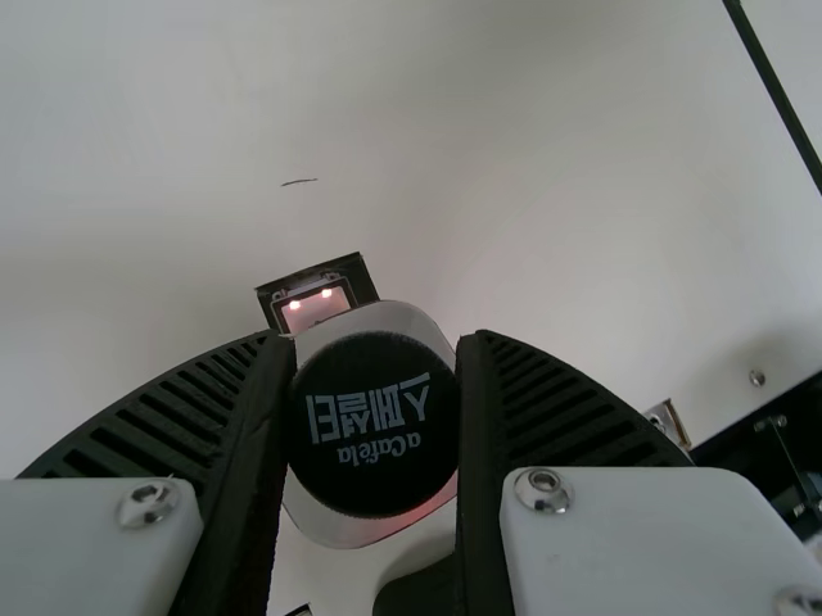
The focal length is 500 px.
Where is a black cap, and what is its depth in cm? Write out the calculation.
Pixel: (375, 410)
Endpoints: (373, 333), (373, 516)
Size in pixels = 516 - 333 = 183 px
True size ≈ 3.9 cm
Depth = focal length × true size / size in pixels = 500 × 3.9 / 183 = 10.7 cm
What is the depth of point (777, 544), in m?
0.060
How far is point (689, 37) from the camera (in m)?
0.406
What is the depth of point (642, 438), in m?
0.084
